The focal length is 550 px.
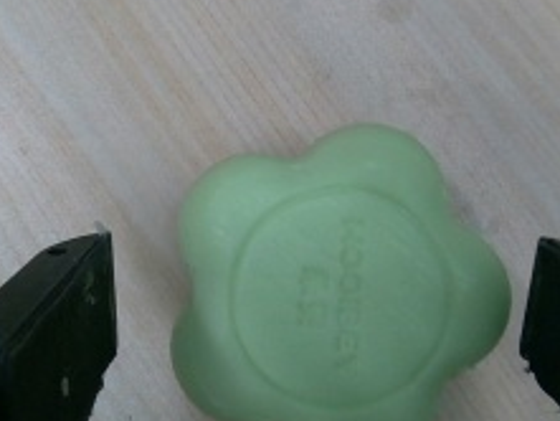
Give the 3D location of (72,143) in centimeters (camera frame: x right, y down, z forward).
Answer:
(-4.9, -1.6, 13.0)

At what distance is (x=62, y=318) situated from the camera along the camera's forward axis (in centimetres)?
7.3

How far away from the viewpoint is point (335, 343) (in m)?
0.099

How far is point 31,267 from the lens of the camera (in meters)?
0.079

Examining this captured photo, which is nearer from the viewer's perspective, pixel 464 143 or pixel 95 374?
pixel 95 374

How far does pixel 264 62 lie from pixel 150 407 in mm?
86

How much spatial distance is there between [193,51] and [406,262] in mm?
72

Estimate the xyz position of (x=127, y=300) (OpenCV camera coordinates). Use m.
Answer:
(-0.036, 0.021, 0.129)

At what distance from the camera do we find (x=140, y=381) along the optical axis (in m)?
0.129

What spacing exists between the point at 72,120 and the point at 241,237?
5.8cm

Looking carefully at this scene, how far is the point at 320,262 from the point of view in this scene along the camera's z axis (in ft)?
0.327

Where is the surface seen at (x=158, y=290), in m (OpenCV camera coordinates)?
(-0.029, 0.019, 0.130)

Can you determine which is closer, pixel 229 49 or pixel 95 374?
pixel 95 374

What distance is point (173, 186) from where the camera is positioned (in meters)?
0.130

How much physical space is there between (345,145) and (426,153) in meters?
0.016

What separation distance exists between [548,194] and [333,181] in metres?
0.064

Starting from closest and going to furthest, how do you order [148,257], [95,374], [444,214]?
[95,374]
[444,214]
[148,257]

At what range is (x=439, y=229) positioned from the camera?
0.340 feet

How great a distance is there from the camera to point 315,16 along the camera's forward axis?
5.26 inches

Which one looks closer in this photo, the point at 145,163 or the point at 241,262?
the point at 241,262

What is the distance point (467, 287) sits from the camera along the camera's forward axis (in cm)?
10.2

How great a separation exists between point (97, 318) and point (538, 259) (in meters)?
0.073

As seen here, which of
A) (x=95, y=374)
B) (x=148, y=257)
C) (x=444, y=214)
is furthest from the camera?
(x=148, y=257)
